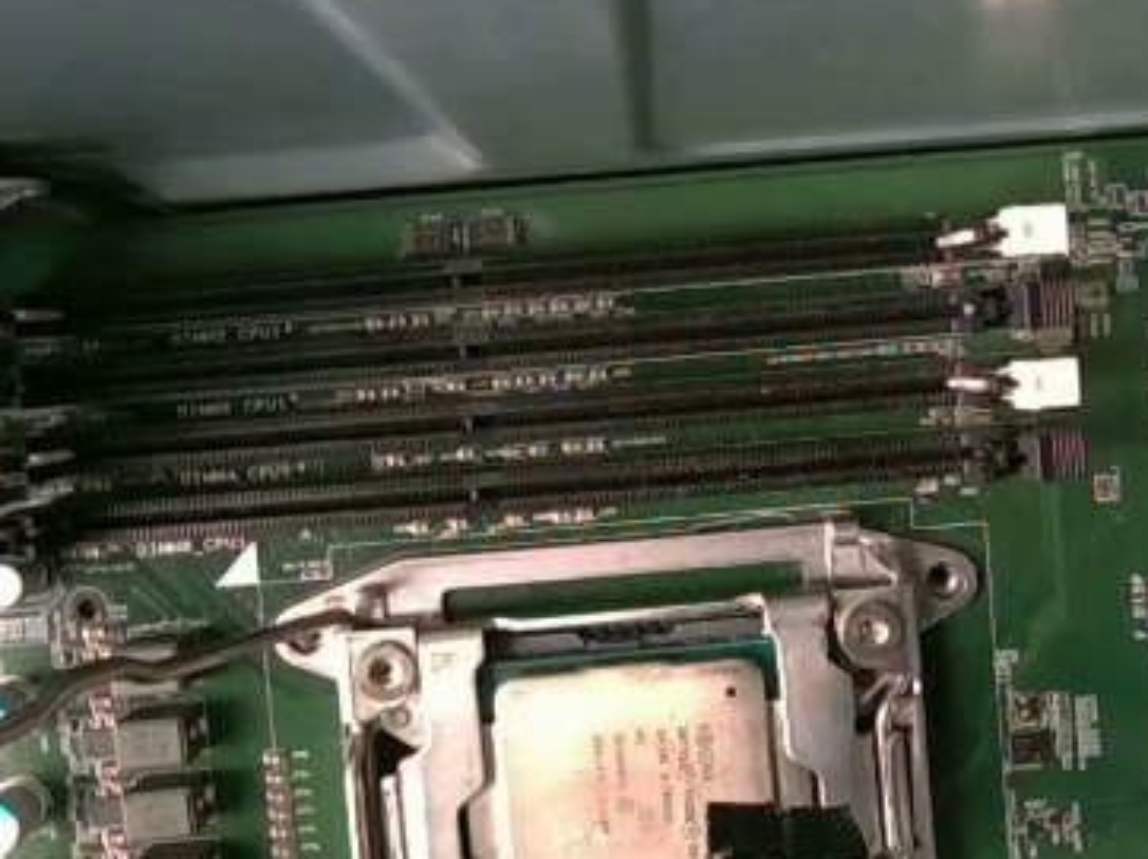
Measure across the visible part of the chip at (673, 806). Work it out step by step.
True size ≈ 3.9 cm
Opposite edges: (494, 823), (772, 798)
Apparent size = sqrt((772 - 494)^2 + (823 - 798)^2) = 279 px
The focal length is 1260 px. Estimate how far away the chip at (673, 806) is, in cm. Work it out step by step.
Distance = focal length * true size / apparent size = 1260 * 3.9 / 279 = 17.6 cm
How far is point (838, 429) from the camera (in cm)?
18.2
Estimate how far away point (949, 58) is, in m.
0.129
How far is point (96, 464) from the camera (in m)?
0.181
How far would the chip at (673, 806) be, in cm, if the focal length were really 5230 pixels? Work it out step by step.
Distance = focal length * true size / apparent size = 5230 * 3.9 / 279 = 73.1 cm
